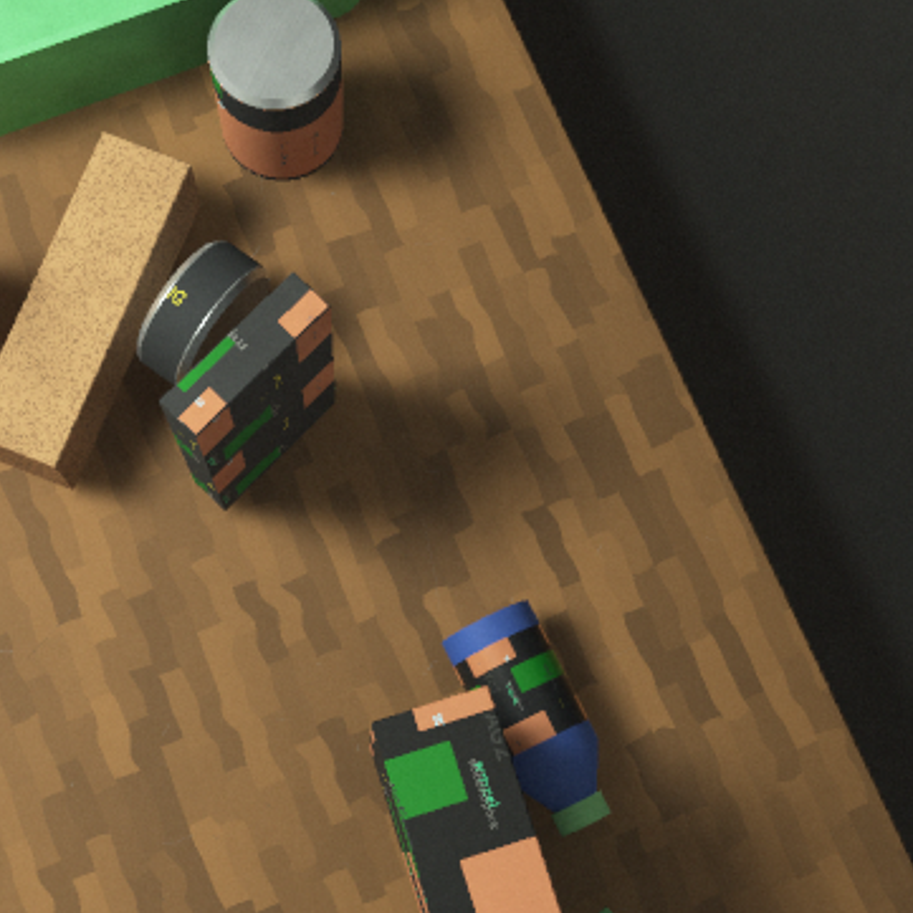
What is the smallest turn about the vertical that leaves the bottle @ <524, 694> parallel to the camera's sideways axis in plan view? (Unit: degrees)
63 deg
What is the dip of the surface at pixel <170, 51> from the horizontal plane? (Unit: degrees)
90 deg
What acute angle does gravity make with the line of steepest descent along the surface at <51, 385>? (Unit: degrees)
90 deg
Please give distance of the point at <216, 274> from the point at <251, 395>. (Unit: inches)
4.9 inches
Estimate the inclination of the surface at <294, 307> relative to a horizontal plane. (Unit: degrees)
0 deg
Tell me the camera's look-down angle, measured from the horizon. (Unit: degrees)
76 deg
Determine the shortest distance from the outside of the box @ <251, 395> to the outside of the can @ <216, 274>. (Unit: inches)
1.3 inches
